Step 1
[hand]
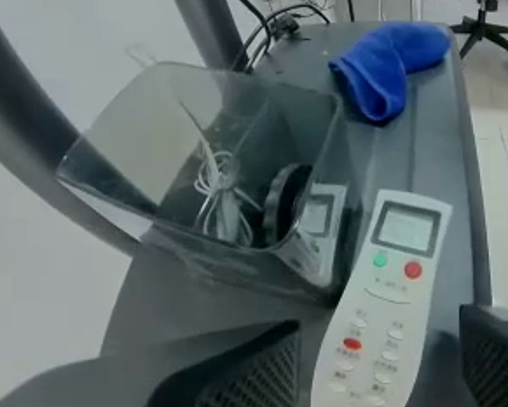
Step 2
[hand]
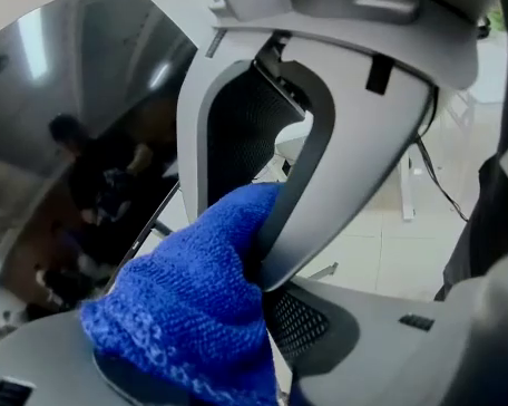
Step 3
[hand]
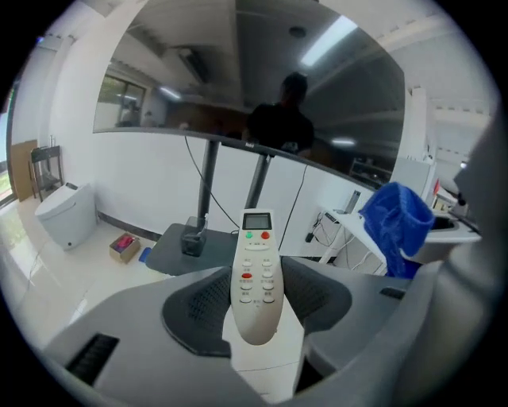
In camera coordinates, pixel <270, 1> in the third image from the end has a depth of 82 centimetres.
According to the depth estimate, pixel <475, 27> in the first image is 90 centimetres from the camera.
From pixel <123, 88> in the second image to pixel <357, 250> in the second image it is 133 centimetres.
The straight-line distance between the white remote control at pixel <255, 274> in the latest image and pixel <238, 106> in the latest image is 33 centimetres.
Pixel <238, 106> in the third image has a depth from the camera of 24 centimetres.
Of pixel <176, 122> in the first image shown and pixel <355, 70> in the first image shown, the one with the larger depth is pixel <355, 70> in the first image shown.
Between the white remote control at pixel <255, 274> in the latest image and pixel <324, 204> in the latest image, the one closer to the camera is the white remote control at pixel <255, 274> in the latest image.
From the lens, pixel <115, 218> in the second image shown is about 29 centimetres away.
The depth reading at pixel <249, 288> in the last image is 8 centimetres.
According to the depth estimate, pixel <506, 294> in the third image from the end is 47 centimetres from the camera.
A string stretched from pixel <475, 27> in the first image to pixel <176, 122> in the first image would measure 168 centimetres.
